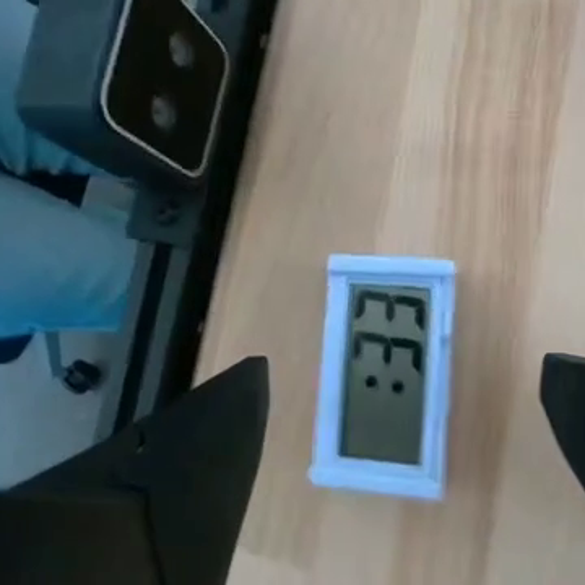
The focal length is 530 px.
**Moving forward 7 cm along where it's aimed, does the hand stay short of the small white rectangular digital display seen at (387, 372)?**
No.

